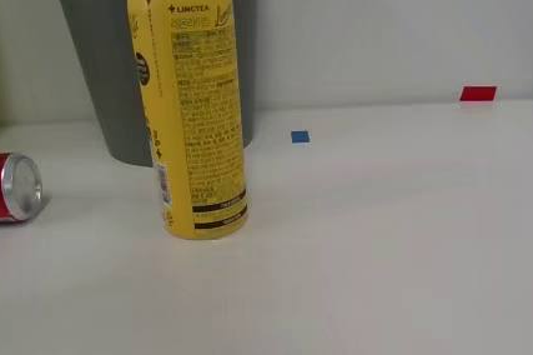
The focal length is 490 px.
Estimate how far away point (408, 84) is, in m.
0.612
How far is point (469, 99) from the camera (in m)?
0.624
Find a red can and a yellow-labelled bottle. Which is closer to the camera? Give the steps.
Red can: at (0, 186), depth ≈ 35.1 cm
Yellow-labelled bottle: at (181, 20), depth ≈ 27.1 cm
Comparison: 27.1 < 35.1
Closer to the camera: yellow-labelled bottle
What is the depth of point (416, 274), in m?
0.307
